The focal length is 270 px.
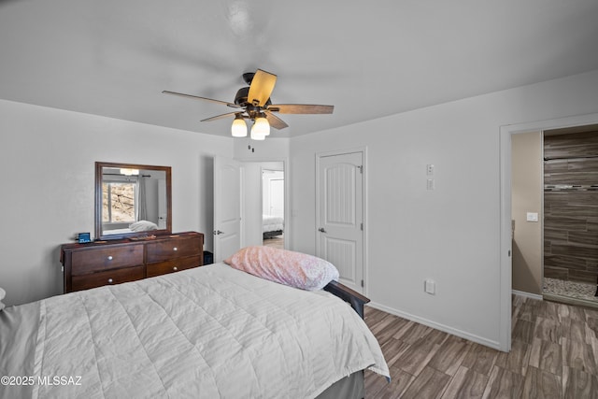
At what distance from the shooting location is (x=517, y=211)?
3697 millimetres

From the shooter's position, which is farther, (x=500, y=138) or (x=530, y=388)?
(x=500, y=138)

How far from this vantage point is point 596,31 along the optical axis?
155cm

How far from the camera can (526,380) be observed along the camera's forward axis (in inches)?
79.7

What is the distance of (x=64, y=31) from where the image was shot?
1544mm

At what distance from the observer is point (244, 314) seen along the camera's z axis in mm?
1462

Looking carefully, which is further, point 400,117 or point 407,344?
point 400,117

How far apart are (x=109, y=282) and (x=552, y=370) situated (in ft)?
13.7

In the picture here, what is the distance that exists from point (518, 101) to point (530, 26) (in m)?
1.06

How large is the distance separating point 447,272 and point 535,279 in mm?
1806

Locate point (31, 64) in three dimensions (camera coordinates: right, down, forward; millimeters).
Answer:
(-1935, -973, 1930)

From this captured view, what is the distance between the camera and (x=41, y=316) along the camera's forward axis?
1.43 m

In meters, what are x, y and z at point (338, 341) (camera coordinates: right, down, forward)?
(0.22, 0.79, 1.49)

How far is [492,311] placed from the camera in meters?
2.48

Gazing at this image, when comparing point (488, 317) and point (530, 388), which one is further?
point (488, 317)

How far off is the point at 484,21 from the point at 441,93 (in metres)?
1.09

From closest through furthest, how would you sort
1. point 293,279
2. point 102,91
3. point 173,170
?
1. point 293,279
2. point 102,91
3. point 173,170

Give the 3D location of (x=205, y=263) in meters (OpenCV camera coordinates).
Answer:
(-1.33, 0.91, 3.77)

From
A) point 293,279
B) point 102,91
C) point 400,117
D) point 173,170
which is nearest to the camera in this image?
point 293,279

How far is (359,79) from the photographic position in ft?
7.22

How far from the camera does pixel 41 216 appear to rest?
2.83 meters

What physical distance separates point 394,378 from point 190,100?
3.03 meters

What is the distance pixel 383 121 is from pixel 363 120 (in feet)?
0.82
